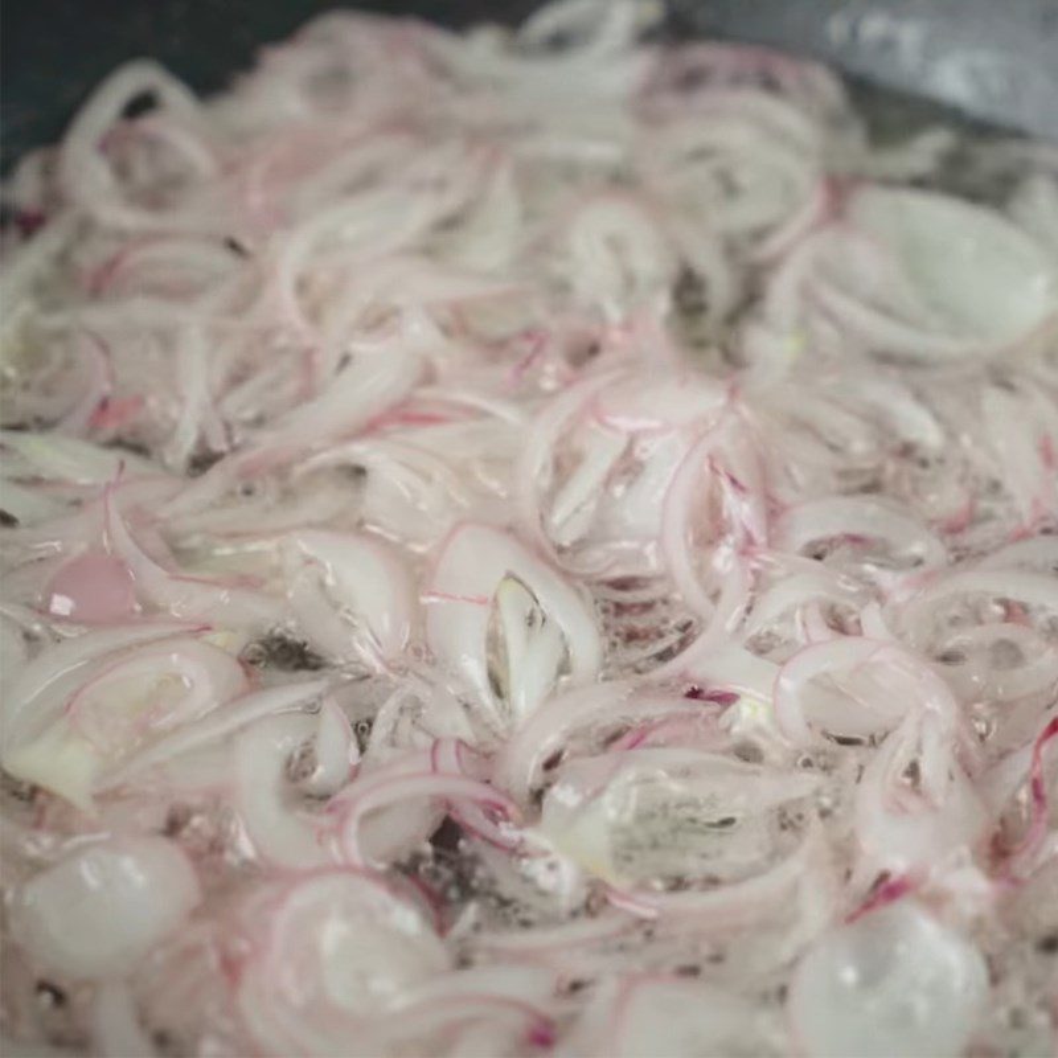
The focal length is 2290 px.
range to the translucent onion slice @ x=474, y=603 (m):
0.281
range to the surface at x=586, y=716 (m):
0.272
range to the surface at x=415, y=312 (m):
0.319
